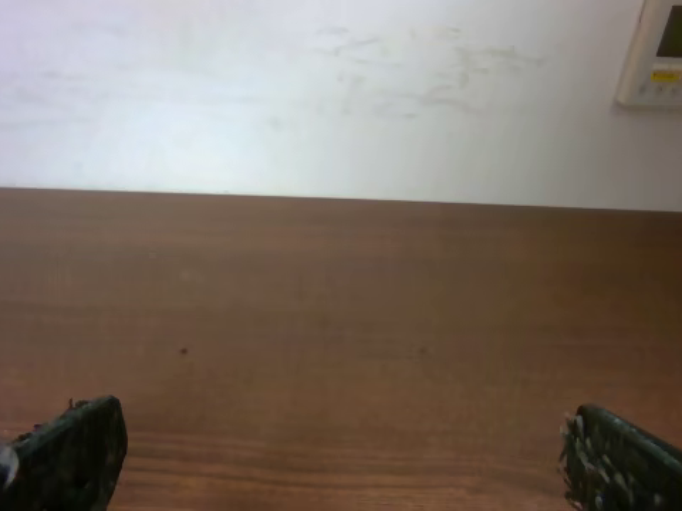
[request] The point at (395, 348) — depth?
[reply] 369 millimetres
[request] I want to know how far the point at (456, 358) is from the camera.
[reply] 361 millimetres
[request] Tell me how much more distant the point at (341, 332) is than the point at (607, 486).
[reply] 303 millimetres
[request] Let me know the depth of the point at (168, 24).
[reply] 523 millimetres
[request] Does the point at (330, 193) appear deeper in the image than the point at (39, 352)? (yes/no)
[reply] yes
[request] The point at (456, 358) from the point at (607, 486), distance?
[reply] 287 millimetres
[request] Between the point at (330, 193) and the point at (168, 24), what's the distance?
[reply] 274 millimetres
